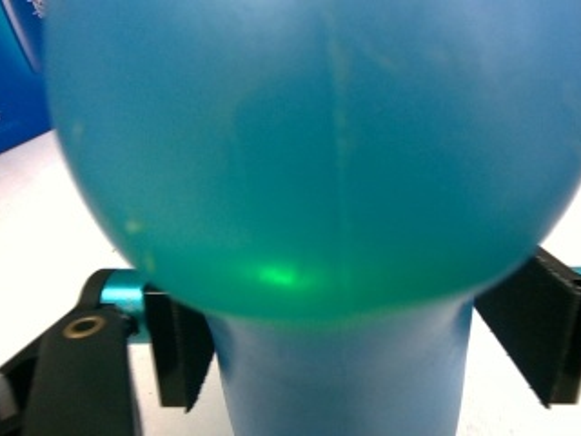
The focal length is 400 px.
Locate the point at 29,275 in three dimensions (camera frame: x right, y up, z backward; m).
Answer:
(-0.150, -0.033, -0.234)

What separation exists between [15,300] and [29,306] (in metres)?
0.011

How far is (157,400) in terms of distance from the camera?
0.168 meters

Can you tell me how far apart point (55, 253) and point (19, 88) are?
191 millimetres

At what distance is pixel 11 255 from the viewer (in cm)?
25.0

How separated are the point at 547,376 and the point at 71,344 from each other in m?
0.085

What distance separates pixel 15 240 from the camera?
26.1cm

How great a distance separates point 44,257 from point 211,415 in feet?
0.510

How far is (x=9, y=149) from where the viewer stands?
14.25 inches

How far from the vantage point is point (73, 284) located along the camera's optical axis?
0.739 feet

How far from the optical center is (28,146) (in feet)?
1.189

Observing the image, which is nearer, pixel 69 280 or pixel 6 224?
pixel 69 280

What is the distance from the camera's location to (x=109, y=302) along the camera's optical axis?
0.251 ft

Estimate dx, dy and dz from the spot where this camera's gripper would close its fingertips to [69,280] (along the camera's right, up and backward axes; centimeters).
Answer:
(-13.8, -2.9, -11.5)

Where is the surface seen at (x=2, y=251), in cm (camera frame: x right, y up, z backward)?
(-18.0, -2.1, -25.4)

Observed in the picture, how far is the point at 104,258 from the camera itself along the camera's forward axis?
23.8cm

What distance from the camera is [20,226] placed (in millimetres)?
272

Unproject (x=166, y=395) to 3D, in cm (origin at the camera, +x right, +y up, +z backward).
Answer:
(-2.5, -3.6, -8.0)

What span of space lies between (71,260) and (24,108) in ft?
0.657

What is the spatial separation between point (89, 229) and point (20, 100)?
0.583 ft

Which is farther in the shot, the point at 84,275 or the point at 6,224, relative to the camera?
the point at 6,224

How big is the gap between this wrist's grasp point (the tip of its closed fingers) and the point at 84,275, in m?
0.178
